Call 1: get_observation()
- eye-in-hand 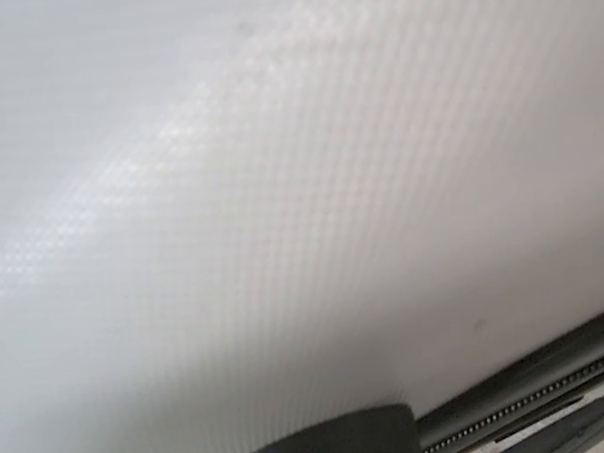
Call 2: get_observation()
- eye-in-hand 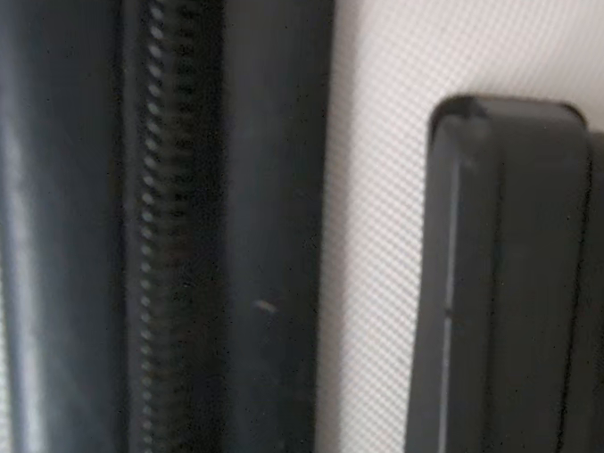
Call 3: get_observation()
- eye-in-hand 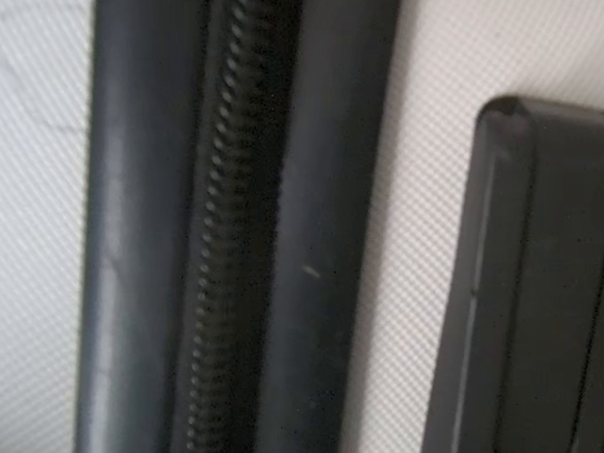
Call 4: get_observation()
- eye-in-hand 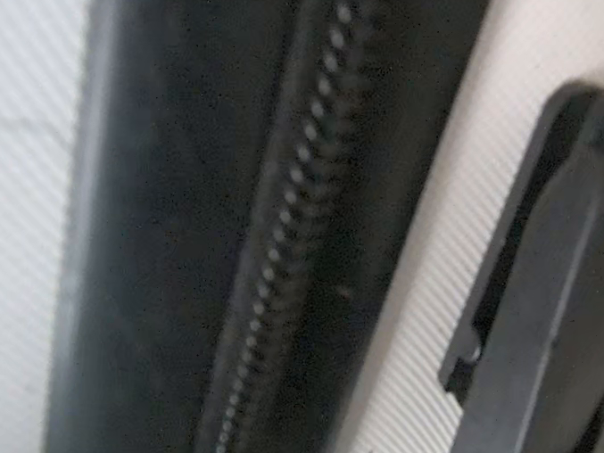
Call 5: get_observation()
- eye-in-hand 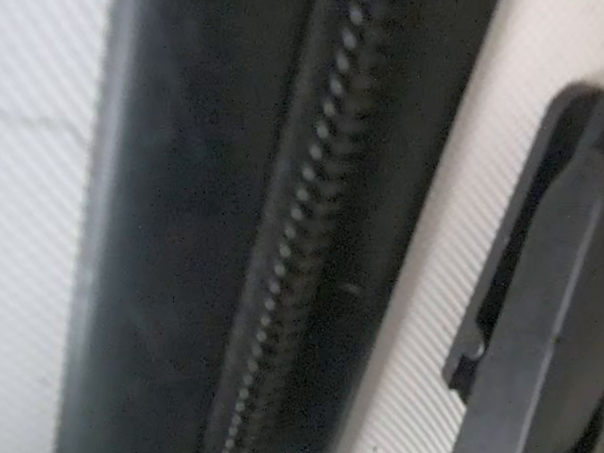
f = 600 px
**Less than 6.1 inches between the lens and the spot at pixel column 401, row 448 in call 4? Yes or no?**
yes

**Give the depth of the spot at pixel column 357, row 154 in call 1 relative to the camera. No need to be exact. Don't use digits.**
two inches

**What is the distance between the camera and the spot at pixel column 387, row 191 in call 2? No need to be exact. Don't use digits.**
three inches

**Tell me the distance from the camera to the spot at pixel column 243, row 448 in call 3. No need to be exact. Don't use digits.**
three inches

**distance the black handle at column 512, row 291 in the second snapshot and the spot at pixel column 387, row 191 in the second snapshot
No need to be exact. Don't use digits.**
one inch

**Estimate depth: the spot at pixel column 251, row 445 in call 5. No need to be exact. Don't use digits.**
three inches

